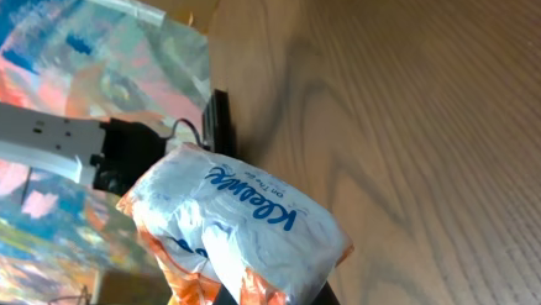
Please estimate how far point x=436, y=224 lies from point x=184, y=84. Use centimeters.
They're about 95.9 cm apart.
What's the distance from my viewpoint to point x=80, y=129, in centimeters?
45.7 cm from the camera.
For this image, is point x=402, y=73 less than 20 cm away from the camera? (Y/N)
N
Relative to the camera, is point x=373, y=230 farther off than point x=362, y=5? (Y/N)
N
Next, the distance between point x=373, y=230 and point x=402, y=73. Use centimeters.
Roughly 11.1 cm in a straight line.
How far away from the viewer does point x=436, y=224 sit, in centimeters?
Roughly 22.3 cm from the viewpoint.
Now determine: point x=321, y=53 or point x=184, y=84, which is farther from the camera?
That's point x=184, y=84.
